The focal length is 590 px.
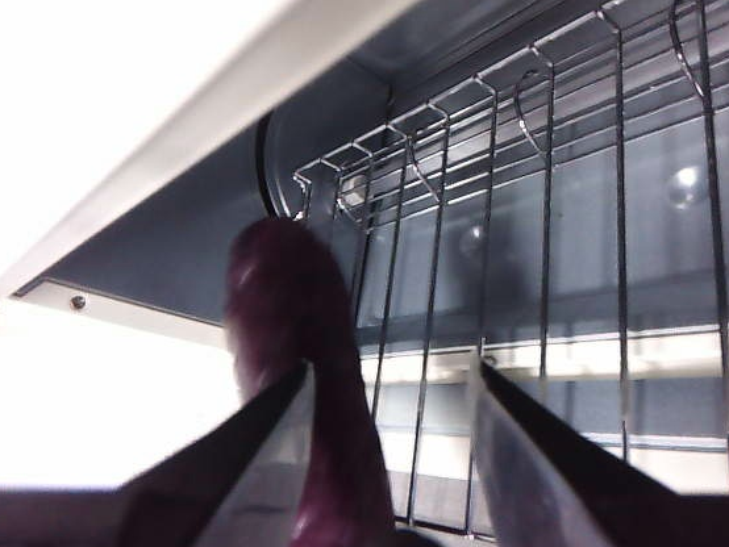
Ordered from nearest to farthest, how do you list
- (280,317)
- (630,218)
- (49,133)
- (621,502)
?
(621,502)
(49,133)
(280,317)
(630,218)

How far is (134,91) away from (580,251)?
0.642 ft

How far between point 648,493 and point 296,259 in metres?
0.101

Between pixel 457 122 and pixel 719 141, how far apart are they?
0.450 ft

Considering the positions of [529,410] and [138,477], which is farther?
[529,410]

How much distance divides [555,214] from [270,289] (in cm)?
15.6

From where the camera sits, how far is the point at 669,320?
0.204 meters

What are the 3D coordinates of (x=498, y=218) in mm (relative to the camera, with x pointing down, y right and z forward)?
(-26, 64, 282)

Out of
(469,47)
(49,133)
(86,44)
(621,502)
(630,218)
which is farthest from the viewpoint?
(469,47)

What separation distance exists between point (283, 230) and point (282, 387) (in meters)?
0.053

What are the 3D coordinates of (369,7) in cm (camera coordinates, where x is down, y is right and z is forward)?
(-3.0, 0.1, 6.6)

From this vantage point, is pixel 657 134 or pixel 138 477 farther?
pixel 657 134

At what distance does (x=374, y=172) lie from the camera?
34.4 cm

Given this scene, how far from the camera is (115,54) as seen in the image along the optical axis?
8.1 cm

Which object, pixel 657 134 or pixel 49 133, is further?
pixel 657 134

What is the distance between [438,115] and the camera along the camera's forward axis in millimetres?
322

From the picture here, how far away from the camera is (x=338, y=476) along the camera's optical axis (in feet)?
0.392

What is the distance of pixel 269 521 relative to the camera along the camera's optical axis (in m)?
0.077

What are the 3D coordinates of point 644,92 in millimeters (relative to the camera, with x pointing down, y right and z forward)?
(-74, 114, 235)

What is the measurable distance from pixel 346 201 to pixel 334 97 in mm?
59

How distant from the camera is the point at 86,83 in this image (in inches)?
3.51

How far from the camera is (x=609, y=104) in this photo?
24.4 cm

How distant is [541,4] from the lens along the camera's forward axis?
0.280 meters
